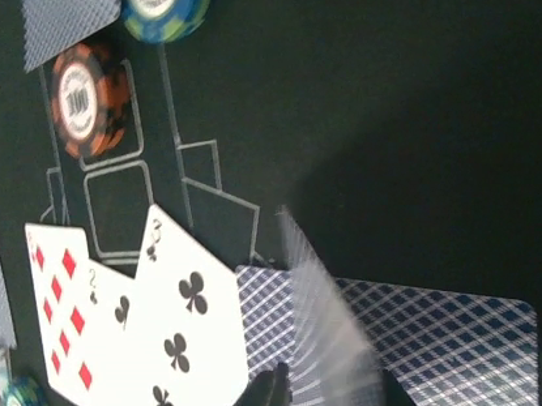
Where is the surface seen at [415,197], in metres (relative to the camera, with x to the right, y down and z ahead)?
(0.032, -0.001, 0.111)

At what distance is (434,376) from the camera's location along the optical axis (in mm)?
113

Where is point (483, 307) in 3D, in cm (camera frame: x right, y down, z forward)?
(4.4, 2.2, 10.3)

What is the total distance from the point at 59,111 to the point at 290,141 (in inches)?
4.21

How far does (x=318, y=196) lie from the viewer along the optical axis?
13.0cm

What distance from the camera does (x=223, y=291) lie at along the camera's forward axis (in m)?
0.16

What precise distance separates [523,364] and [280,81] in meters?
0.09

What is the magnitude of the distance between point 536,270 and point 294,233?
0.06 metres

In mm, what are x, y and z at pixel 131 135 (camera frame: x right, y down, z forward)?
(-49, -24, 185)

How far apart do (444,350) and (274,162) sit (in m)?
0.06

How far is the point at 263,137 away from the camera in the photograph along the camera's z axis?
0.463 feet

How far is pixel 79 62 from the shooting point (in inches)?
7.19

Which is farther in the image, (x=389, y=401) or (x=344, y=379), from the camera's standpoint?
(x=344, y=379)

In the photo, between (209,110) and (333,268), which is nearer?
(333,268)

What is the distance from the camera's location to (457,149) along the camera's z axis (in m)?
0.10

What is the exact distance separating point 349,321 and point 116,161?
117 mm

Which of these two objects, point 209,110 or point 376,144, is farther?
point 209,110

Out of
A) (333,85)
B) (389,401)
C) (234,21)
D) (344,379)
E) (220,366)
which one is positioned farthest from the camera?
(220,366)

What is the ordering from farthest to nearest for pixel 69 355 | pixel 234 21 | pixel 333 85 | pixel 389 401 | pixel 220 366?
pixel 69 355 → pixel 220 366 → pixel 234 21 → pixel 333 85 → pixel 389 401

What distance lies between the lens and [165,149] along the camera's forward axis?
173 millimetres

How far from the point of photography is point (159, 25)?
14.9 centimetres

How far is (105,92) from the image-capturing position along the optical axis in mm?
175
